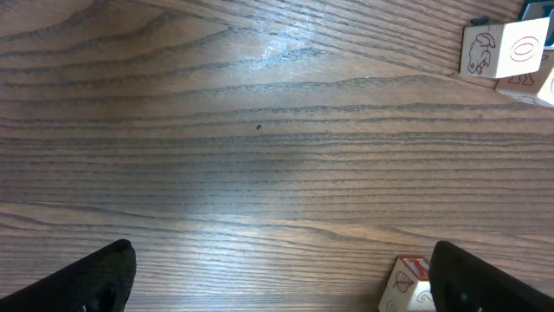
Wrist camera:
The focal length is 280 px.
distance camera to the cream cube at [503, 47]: 161 millimetres.
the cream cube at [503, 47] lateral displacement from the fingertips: 131 millimetres right.
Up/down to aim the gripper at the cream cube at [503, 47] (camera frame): Up.
